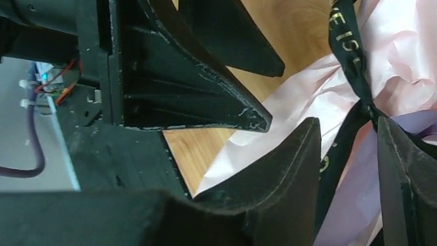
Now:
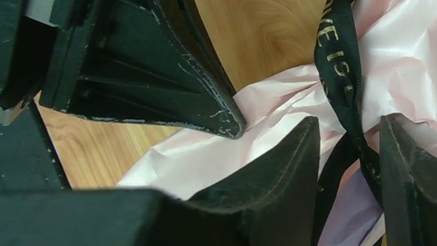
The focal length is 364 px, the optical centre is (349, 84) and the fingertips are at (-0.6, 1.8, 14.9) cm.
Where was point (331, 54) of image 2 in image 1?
[340, 35]
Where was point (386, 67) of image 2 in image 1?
[386, 41]
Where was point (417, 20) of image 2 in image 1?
out of view
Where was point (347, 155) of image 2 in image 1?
[359, 119]
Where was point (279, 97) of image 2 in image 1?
[315, 82]
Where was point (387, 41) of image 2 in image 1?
[386, 19]
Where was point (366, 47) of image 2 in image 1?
[370, 27]
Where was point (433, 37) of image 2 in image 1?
[419, 9]
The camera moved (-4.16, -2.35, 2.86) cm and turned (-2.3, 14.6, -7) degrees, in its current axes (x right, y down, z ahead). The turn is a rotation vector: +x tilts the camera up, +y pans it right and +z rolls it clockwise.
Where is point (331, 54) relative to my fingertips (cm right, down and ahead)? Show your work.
Same point in image 1: (340, 35)
Lens distortion: small
Corrected for the turn = (340, 35) rotated by (2.3, -14.6, 7) degrees = (252, 11)
Disparity in x = 252 - 331 = -79 px
Pixels from centre = 252 - 349 = -97 px
Depth = (focal length * move right - pixels from centre * move ahead) / disparity = (364 * (-4.16) - (-97) * 2.86) / (-79) = (-1514.24 - (-277.42)) / (-79) = -1236.82 / (-79) = 15.7 cm
Right of the camera = (x - centre x) * depth / focal length = (331 - 349) * 15.7 / 364 = -0.8 cm
Down from the camera = (y - centre y) * depth / focal length = (54 - 84) * 15.7 / 364 = -1.3 cm
From the fingertips = (right, down, depth) - fingertips = (-0.8, -1.3, 15.7) - (-0.6, 1.8, 14.9) = (-0.2, -3.1, 0.8) cm
Between the fingers? no
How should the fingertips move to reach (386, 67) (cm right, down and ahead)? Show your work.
Same point in image 1: (386, 41)
Lens distortion: small
Corrected for the turn = (386, 41) rotated by (2.3, -14.6, 7) degrees = (299, 25)
Disparity in x = 299 - 386 = -87 px
Pixels from centre = 299 - 349 = -50 px
Depth = (focal length * move right - pixels from centre * move ahead) / disparity = (364 * (-4.16) - (-50) * 2.86) / (-87) = (-1514.24 - (-143)) / (-87) = -1371.24 / (-87) = 15.8 cm
Right of the camera = (x - centre x) * depth / focal length = (386 - 349) * 15.8 / 364 = 1.6 cm
Down from the camera = (y - centre y) * depth / focal length = (67 - 84) * 15.8 / 364 = -0.7 cm
From the fingertips = (right, down, depth) - fingertips = (1.6, -0.7, 15.8) - (-0.6, 1.8, 14.9) = (2.2, -2.5, 0.9) cm
Between the fingers? no
